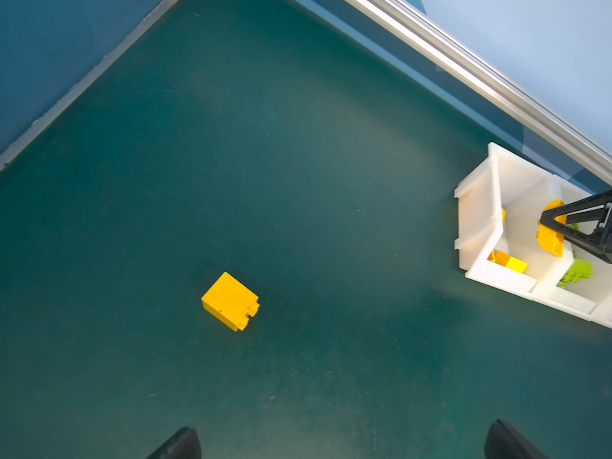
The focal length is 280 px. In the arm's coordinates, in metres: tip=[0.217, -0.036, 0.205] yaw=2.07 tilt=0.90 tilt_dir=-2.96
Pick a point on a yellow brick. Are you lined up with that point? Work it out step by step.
Yellow brick: pixel (228, 299)
Going straight down, the gripper lands at: (265, 393)
Gap right in the picture ≈ -0.042 m
Gap up in the picture ≈ 0.073 m
Picture right, in the arm's axes = (cos(yaw), sin(yaw)) = (cos(2.07), sin(2.07)) = (-0.479, 0.878)
Picture up, in the arm's axes = (-sin(yaw), cos(yaw)) = (-0.878, -0.479)
Move = gap right × picture right + gap up × picture up = -0.042 × (-0.479, 0.878) + 0.073 × (-0.878, -0.479) = (-0.044, -0.072) m
New position = tip + move = (0.217, -0.036) + (-0.044, -0.072) = (0.173, -0.108) m
Distance to move = √((-0.044)² + (-0.072)²) = 0.084 m
Lined up (within 0.02 m)? 0.084 ≥ 0.02, so no
